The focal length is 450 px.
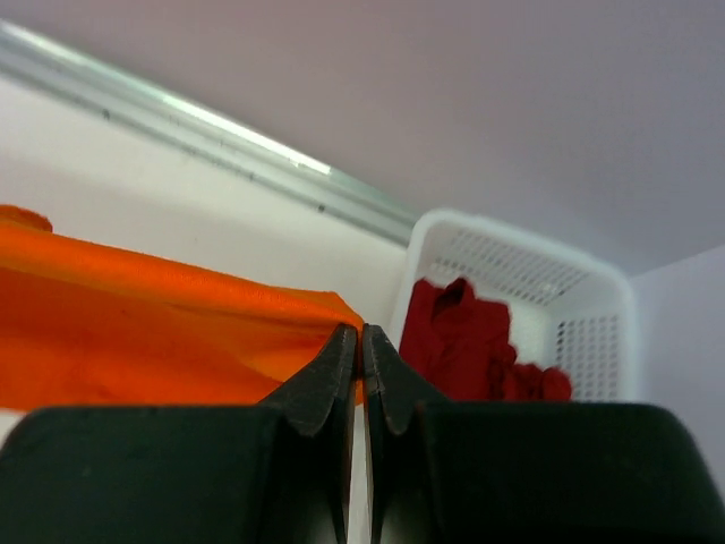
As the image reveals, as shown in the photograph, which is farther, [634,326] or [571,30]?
[634,326]

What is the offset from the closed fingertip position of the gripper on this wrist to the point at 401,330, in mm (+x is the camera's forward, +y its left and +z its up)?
(281, -41, -37)

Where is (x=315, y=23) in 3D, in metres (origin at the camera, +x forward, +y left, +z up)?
(0.356, 0.035, 0.199)

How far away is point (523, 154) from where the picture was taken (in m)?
0.413

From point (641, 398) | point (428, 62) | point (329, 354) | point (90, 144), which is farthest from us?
point (90, 144)

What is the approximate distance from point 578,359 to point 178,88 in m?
0.568

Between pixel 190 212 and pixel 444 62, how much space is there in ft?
1.068

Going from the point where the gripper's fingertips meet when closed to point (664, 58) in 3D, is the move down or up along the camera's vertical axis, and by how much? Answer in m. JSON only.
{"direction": "up", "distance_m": 0.159}

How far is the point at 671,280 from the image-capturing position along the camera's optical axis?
1.551ft

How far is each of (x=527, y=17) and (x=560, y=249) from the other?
0.272 meters

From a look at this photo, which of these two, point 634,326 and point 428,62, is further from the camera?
point 634,326

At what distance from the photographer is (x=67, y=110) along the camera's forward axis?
0.518 metres

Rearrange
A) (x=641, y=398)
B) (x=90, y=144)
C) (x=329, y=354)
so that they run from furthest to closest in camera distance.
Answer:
1. (x=90, y=144)
2. (x=641, y=398)
3. (x=329, y=354)

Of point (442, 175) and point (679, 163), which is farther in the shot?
point (442, 175)

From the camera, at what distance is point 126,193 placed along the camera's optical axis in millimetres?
505

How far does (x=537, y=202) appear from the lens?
18.52 inches

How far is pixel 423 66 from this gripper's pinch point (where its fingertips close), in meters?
0.286

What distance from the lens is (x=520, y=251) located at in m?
0.500

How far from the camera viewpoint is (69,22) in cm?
47.2

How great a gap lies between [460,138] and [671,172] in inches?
7.05

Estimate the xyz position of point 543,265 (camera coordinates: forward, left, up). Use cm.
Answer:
(51.3, -21.3, 0.5)

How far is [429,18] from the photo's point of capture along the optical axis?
0.318 metres

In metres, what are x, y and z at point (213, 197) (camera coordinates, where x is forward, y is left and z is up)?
(0.528, 0.172, 0.086)

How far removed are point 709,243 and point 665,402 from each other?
162 mm

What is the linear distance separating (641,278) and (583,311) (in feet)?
0.239

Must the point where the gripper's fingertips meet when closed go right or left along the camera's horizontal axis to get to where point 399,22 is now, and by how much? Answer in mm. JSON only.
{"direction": "right", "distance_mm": 30}

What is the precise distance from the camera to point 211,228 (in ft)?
1.693
